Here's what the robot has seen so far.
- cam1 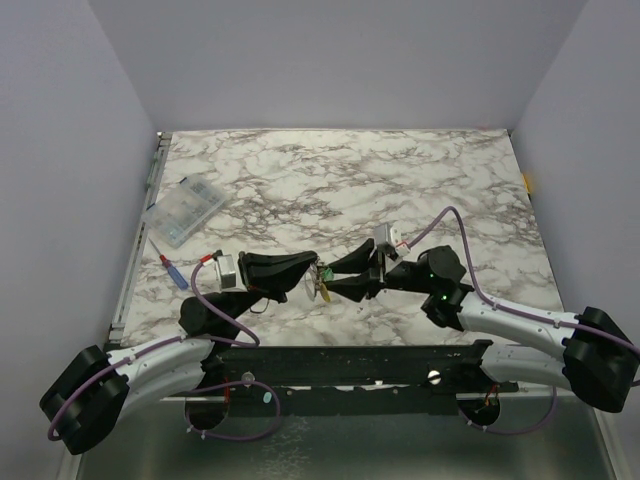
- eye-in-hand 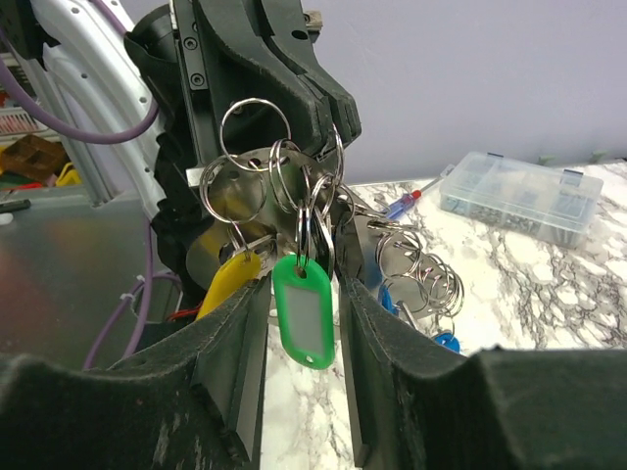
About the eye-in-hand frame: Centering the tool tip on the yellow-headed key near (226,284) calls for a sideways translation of 2.6 cm to the left.
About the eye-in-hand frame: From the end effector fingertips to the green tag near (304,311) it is 1.7 cm.
